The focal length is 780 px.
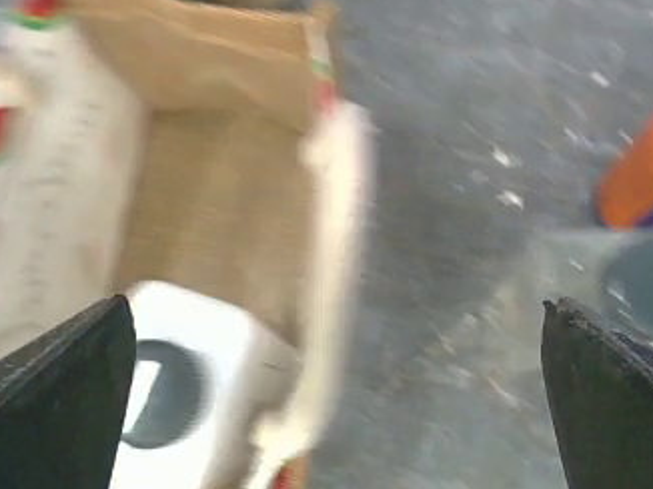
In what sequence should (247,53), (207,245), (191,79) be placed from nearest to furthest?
(247,53) → (191,79) → (207,245)

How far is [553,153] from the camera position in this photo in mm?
443

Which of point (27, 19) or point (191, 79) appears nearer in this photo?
point (27, 19)

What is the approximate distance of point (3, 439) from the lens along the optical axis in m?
0.092

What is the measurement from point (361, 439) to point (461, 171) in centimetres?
15.9

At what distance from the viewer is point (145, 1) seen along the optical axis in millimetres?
309

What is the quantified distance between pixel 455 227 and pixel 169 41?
0.630 feet

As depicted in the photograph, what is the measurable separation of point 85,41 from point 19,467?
28.5 cm

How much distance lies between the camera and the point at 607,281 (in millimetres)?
253

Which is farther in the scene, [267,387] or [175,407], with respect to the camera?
[267,387]

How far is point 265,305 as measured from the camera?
437 millimetres

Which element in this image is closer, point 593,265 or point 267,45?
point 593,265

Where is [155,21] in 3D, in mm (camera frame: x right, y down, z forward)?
(-69, -90, 315)

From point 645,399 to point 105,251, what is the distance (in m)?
0.367

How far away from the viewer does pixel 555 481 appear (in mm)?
405

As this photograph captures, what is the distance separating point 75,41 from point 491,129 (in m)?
0.232

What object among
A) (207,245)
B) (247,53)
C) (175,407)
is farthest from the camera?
(207,245)

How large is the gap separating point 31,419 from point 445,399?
1.115ft

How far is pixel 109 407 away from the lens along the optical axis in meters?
0.134

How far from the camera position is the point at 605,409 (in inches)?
4.45

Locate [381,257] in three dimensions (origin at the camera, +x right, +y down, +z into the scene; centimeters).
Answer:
(3.1, 0.7, 43.8)

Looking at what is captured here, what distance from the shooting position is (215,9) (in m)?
0.303

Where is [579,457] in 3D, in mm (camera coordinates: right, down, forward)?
(41, 34, 125)
